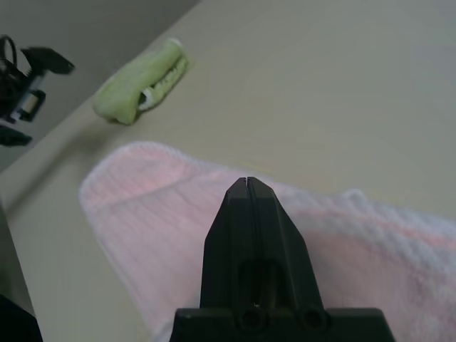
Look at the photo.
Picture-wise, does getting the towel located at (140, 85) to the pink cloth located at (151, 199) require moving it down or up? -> Down.
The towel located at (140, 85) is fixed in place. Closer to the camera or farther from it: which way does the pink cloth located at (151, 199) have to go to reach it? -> Farther.
